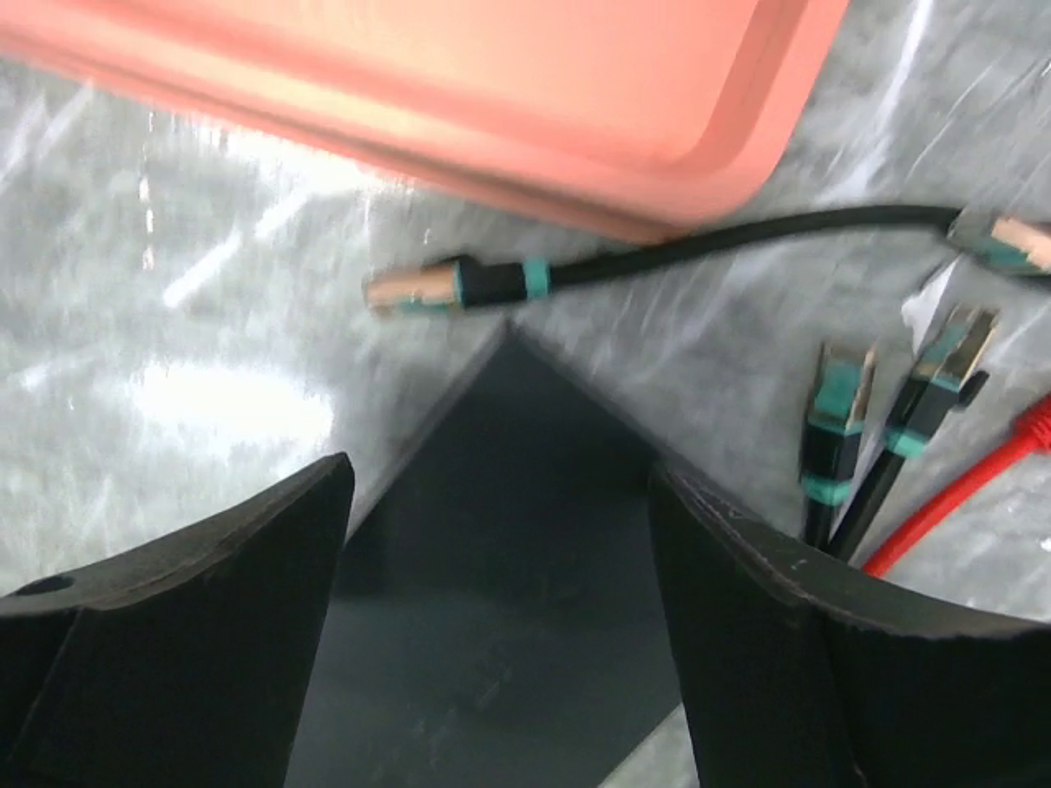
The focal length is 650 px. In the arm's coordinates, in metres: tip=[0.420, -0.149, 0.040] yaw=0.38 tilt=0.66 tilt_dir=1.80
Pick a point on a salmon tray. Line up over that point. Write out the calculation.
Salmon tray: at (542, 99)
Spot straight below the gripper: (495, 464)
Gap right in the image ≈ 0.012 m
Gap up in the image ≈ 0.086 m
Image right, in the arm's axes = (cos(yaw), sin(yaw)) = (cos(0.38), sin(0.38)) = (0.929, 0.371)
Image up, in the arm's axes = (-sin(yaw), cos(yaw)) = (-0.371, 0.929)
Move = gap right × image right + gap up × image up = 0.012 × (0.929, 0.371) + 0.086 × (-0.371, 0.929) = (-0.021, 0.084) m
Target = tip + move = (0.420, -0.149) + (-0.021, 0.084) = (0.399, -0.065) m
Distance to move = √((-0.021)² + 0.084²) = 0.087 m
Already lined up (within 0.02 m)? 0.087 ≥ 0.02, so no
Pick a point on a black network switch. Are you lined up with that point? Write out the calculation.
Black network switch: at (493, 641)
Spot straight below the gripper: (495, 464)
Gap right in the image ≈ -0.001 m
Gap up in the image ≈ -0.046 m
Image right, in the arm's axes = (cos(yaw), sin(yaw)) = (cos(0.38), sin(0.38)) = (0.929, 0.371)
Image up, in the arm's axes = (-sin(yaw), cos(yaw)) = (-0.371, 0.929)
Move = gap right × image right + gap up × image up = -0.001 × (0.929, 0.371) + (-0.046) × (-0.371, 0.929) = (0.016, -0.043) m
Target = tip + move = (0.420, -0.149) + (0.016, -0.043) = (0.436, -0.192) m
Distance to move = √(0.016² + (-0.043)²) = 0.046 m
Lined up (within 0.02 m)? 0.046 ≥ 0.02, so no
